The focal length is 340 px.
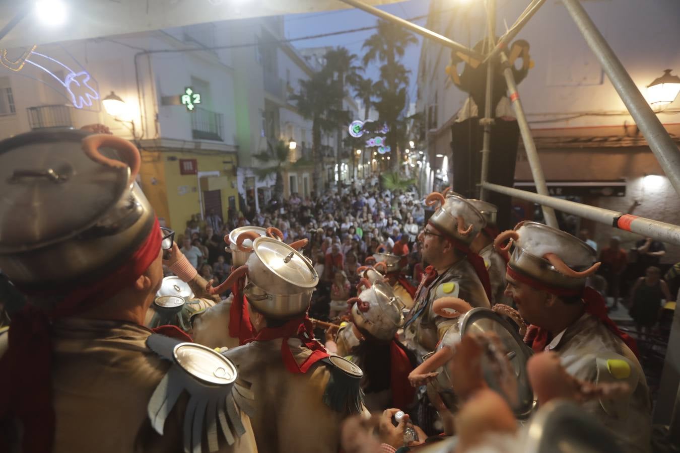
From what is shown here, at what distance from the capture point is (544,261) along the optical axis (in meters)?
1.94

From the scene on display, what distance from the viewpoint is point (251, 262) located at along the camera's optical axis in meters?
2.16

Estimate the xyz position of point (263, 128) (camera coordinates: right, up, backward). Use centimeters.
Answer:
(-521, 664, -2280)

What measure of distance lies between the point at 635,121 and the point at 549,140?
9.09 meters

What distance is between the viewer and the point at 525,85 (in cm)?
912

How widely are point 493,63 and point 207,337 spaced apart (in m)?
4.27

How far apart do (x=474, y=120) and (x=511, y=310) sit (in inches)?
133

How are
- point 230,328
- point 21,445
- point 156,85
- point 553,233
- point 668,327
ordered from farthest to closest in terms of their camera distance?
point 156,85
point 668,327
point 230,328
point 553,233
point 21,445

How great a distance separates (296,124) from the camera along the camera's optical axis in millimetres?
30719

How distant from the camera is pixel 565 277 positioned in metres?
1.91

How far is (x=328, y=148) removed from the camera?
1441 inches

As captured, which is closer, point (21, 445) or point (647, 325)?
point (21, 445)

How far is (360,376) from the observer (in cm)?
200

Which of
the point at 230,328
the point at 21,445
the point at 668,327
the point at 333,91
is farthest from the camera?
the point at 333,91

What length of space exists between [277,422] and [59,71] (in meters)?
14.3

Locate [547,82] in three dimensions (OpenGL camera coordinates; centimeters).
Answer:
(556, 385, -901)

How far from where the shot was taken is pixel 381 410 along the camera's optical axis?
8.98 ft

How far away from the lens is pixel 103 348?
113cm

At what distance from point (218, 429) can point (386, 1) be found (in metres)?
4.04

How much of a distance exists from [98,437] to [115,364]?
0.21 m

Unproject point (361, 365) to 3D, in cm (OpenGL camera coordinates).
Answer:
(18, -119, -287)

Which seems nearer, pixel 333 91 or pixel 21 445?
pixel 21 445
